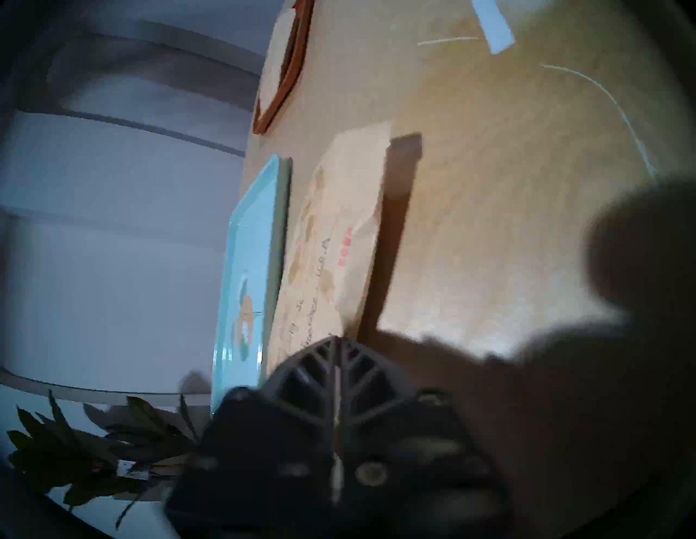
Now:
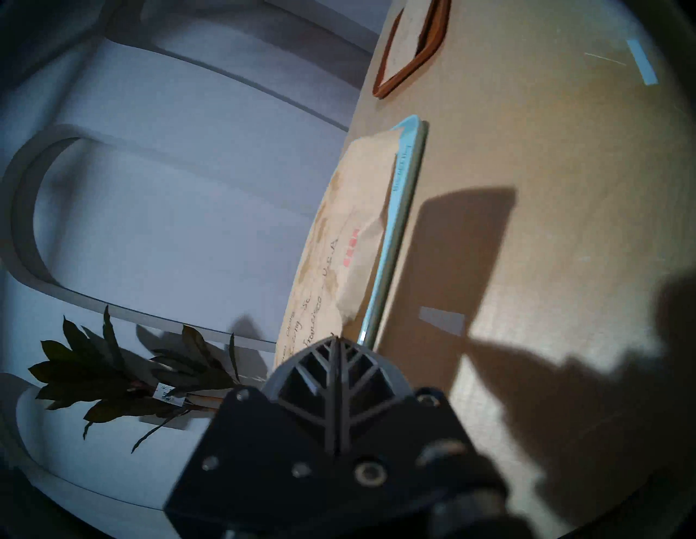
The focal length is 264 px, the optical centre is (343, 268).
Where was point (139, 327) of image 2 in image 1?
[86, 405]
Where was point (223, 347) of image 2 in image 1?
[175, 410]
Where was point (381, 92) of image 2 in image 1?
[260, 129]
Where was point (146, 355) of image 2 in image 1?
[99, 433]
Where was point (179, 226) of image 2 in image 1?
[106, 290]
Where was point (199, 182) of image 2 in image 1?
[119, 240]
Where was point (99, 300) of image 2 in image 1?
[46, 381]
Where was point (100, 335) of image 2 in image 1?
[52, 419]
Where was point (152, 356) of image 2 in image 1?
[106, 433]
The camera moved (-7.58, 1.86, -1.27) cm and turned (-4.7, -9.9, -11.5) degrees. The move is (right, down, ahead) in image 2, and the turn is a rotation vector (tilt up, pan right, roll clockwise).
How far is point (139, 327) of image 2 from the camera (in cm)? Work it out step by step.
Same point in image 1: (86, 405)
Lens distortion: too large to triangulate
Estimated depth ≈ 109.8 cm
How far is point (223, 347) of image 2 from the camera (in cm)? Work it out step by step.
Same point in image 1: (175, 410)
Lens distortion: too large to triangulate
Estimated depth ≈ 125.6 cm
